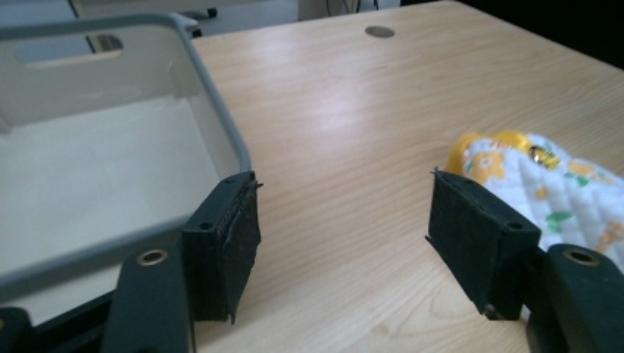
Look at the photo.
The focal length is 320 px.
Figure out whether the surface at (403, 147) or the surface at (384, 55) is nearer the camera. surface at (403, 147)
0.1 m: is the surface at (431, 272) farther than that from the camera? yes
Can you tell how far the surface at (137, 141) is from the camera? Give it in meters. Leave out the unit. 0.301
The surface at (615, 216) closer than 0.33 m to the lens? yes
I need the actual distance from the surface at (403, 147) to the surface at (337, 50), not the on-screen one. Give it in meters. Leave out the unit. 0.219
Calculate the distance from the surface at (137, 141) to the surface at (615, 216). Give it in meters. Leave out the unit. 0.363
